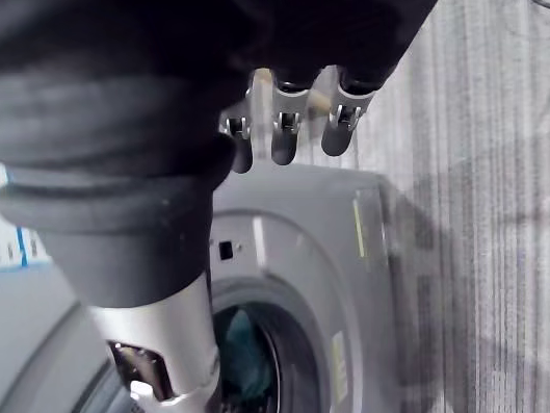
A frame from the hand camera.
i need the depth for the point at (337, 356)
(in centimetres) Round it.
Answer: 43 centimetres
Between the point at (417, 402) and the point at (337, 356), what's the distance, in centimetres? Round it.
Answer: 35 centimetres
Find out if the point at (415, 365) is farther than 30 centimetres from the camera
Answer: yes
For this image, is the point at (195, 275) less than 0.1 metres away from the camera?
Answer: yes
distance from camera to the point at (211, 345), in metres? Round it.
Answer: 0.08 metres
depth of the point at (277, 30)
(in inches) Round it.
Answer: 3 inches
